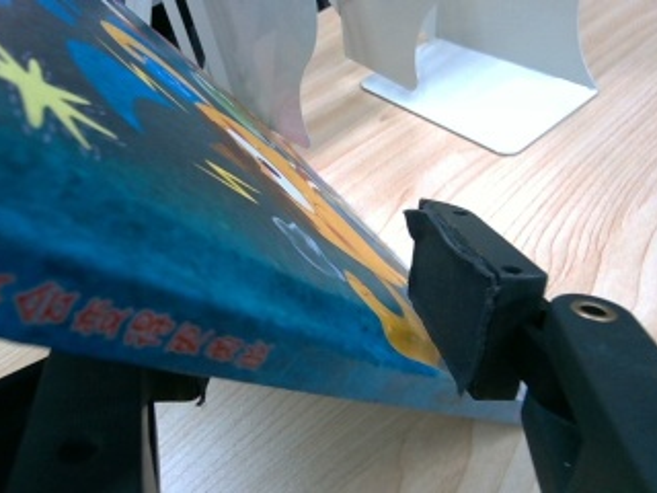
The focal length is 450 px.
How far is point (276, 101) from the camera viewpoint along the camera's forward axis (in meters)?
0.282

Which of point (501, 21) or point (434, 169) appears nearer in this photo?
point (434, 169)

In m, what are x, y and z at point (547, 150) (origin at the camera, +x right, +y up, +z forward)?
(0.127, 0.056, 0.271)

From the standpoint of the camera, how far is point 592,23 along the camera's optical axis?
353mm

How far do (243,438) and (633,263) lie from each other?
0.192 meters

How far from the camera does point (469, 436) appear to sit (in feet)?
0.576

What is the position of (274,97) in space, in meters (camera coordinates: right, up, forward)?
(-0.035, 0.095, 0.281)

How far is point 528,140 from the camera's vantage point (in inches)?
10.89

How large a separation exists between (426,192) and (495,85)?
0.370 feet

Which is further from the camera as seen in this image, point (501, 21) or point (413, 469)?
point (501, 21)

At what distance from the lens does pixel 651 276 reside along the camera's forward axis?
0.689 feet

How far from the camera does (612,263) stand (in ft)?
0.711

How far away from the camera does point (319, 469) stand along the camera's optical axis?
6.87 inches

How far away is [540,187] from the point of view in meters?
0.253

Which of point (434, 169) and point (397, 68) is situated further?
point (397, 68)

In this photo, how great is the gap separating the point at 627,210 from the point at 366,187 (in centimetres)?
13.4

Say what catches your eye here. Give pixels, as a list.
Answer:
- book (111, 206)

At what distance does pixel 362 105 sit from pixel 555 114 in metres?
0.125
